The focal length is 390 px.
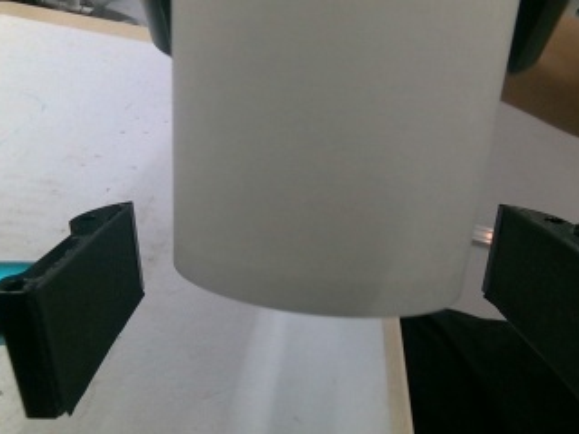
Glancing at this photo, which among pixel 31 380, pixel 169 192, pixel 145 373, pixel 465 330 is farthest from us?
pixel 465 330

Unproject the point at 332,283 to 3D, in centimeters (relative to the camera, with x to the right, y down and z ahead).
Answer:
(0.9, 1.3, 8.0)

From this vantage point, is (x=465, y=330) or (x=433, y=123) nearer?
(x=433, y=123)

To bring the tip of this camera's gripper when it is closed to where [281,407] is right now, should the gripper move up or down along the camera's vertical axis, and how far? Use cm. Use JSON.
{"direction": "down", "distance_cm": 8.4}

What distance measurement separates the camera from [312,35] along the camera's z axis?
0.070 meters

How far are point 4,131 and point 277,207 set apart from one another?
0.339m

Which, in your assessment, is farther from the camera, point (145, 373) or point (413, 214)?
point (145, 373)

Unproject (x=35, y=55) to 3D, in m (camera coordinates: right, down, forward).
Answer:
(-0.287, -0.183, 0.430)

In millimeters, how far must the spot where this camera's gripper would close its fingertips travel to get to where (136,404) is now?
126

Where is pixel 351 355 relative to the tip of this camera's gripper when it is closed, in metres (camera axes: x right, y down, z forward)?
(0.028, 0.069, 0.103)

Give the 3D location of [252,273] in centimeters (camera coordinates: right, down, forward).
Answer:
(-0.8, 1.2, 8.3)

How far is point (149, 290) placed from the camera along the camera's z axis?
8.82 inches

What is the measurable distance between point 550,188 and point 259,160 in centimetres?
187.9

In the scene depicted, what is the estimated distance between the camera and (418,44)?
61 mm

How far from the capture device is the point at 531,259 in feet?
0.285

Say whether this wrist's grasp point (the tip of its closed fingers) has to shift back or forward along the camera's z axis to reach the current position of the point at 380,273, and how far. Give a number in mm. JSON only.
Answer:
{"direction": "back", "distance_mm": 33}

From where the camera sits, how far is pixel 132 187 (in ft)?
0.951

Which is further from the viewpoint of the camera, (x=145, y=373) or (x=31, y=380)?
(x=145, y=373)

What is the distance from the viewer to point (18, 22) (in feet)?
1.622

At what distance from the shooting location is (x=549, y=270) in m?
0.082

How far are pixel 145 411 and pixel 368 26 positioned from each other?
0.593ft

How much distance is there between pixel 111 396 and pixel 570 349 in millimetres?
178

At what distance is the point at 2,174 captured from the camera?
0.276 metres

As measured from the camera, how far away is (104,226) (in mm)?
82

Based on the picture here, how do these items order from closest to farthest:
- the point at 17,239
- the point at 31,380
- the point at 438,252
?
1. the point at 31,380
2. the point at 438,252
3. the point at 17,239

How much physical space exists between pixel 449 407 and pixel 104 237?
33.8 centimetres

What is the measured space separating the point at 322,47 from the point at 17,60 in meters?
0.477
